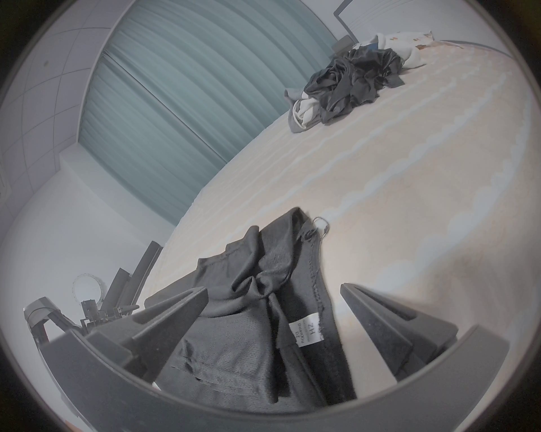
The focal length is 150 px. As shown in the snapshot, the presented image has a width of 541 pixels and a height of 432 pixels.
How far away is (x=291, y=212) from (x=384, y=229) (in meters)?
0.086

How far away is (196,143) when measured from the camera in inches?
57.29

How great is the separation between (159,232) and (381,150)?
2801 millimetres

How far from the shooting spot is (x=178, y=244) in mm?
575

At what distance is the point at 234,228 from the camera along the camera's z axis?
262 mm

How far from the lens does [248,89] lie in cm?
110.1

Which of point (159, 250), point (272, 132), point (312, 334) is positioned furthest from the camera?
point (159, 250)

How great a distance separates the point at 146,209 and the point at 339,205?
9.504 feet

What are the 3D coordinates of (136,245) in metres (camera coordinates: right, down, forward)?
(-2.034, 0.444, 1.709)

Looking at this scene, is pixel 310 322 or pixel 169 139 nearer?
pixel 310 322

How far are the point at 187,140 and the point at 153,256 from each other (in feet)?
5.896

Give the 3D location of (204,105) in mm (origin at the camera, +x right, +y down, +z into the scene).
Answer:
(-670, -1129, 1186)

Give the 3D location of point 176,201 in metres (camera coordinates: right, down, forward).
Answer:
(-1.444, -0.232, 2.009)

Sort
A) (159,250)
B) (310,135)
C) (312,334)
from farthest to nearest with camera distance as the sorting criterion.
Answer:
1. (159,250)
2. (310,135)
3. (312,334)

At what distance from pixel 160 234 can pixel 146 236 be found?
0.230 m

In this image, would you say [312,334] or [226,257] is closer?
[312,334]

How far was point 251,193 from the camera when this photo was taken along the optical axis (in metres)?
0.314

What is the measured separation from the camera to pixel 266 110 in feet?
4.066

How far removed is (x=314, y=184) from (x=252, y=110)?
58.27 inches

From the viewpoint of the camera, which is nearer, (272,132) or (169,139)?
(272,132)

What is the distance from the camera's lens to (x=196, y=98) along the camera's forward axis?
112.6 cm

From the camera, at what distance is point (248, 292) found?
11.9 cm

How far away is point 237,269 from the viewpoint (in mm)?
158
